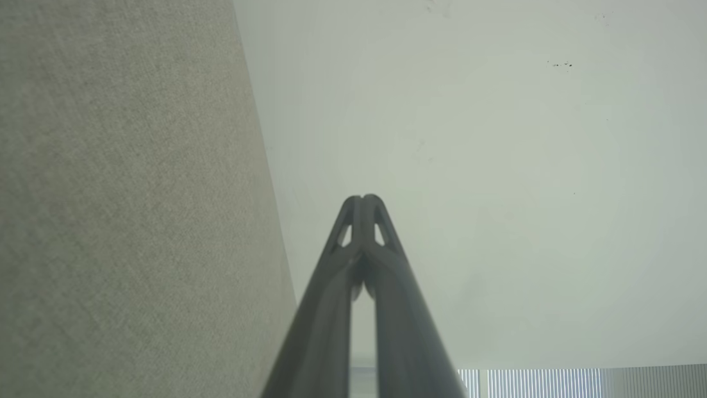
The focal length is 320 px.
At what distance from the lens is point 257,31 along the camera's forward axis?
0.530 meters

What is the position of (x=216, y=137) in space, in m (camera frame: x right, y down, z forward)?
(-0.117, -0.053, 0.274)

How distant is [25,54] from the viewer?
0.124 metres

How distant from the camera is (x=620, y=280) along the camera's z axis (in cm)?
81.5

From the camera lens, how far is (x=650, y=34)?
1.610 ft

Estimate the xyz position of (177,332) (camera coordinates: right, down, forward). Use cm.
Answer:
(-12.4, 9.4, 23.1)

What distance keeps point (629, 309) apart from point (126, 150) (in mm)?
1206

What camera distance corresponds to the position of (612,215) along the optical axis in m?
0.743

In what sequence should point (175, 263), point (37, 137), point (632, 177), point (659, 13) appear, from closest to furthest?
point (37, 137) < point (175, 263) < point (659, 13) < point (632, 177)

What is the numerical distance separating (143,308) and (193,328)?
6.2cm

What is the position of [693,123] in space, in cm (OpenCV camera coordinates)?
(72.4, -15.9, 58.7)

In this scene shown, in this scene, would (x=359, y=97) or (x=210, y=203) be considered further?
(x=359, y=97)

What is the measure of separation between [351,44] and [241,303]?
0.439 metres

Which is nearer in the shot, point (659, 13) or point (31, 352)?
point (31, 352)

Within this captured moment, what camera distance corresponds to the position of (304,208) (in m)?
0.768

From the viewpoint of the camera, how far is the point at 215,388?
0.934 feet

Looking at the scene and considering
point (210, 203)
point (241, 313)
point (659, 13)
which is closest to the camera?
point (210, 203)

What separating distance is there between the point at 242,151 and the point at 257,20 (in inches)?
12.52

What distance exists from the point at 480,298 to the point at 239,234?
0.787 meters

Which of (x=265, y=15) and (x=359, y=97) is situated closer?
(x=265, y=15)

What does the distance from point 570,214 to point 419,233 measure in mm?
381

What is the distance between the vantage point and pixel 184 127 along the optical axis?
228mm

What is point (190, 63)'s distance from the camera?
23.5cm
